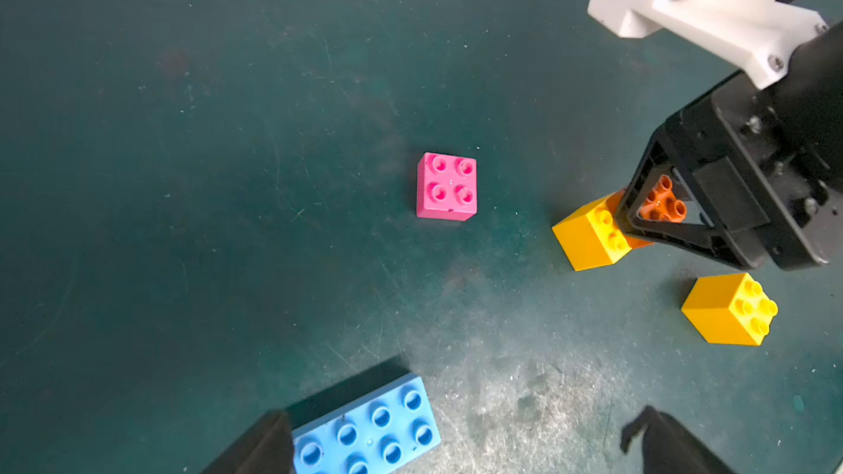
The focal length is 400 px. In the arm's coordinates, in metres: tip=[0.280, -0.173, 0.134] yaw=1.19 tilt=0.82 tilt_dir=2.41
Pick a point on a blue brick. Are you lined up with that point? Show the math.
Blue brick: at (367, 438)
Going straight down, the gripper lands at: (392, 390)
Error right in the image ≈ -0.010 m
Error up in the image ≈ -0.018 m
Image right, in the arm's axes = (cos(yaw), sin(yaw)) = (cos(1.19), sin(1.19)) = (0.372, 0.928)
Image up, in the arm's axes = (-sin(yaw), cos(yaw)) = (-0.928, 0.372)
Move = error right * image right + error up * image up = -0.010 * (0.372, 0.928) + (-0.018) * (-0.928, 0.372) = (0.013, -0.016) m
Goal = tip + move = (0.280, -0.173) + (0.013, -0.016) = (0.293, -0.189) m
Distance to move = sqrt(0.013^2 + (-0.016)^2) = 0.021 m
Lined up (within 0.02 m)? 0.021 >= 0.02, so no
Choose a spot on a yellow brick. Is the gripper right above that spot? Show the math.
Yellow brick: at (728, 308)
Going straight down, the gripper lands at: (392, 390)
Error right in the image ≈ 0.206 m
Error up in the image ≈ 0.039 m
Image right, in the arm's axes = (cos(yaw), sin(yaw)) = (cos(1.19), sin(1.19)) = (0.372, 0.928)
Image up, in the arm's axes = (-sin(yaw), cos(yaw)) = (-0.928, 0.372)
Move = error right * image right + error up * image up = 0.206 * (0.372, 0.928) + 0.039 * (-0.928, 0.372) = (0.040, 0.206) m
Goal = tip + move = (0.280, -0.173) + (0.040, 0.206) = (0.320, 0.033) m
Distance to move = sqrt(0.040^2 + 0.206^2) = 0.210 m
Lined up (within 0.02 m)? 0.210 >= 0.02, so no
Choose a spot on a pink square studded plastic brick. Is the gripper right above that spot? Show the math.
Pink square studded plastic brick: at (445, 196)
Going straight down, the gripper lands at: (392, 390)
Error right in the image ≈ 0.024 m
Error up in the image ≈ 0.093 m
Image right, in the arm's axes = (cos(yaw), sin(yaw)) = (cos(1.19), sin(1.19)) = (0.372, 0.928)
Image up, in the arm's axes = (-sin(yaw), cos(yaw)) = (-0.928, 0.372)
Move = error right * image right + error up * image up = 0.024 * (0.372, 0.928) + 0.093 * (-0.928, 0.372) = (-0.077, 0.057) m
Goal = tip + move = (0.280, -0.173) + (-0.077, 0.057) = (0.203, -0.116) m
Distance to move = sqrt((-0.077)^2 + 0.057^2) = 0.096 m
Lined up (within 0.02 m)? 0.096 >= 0.02, so no
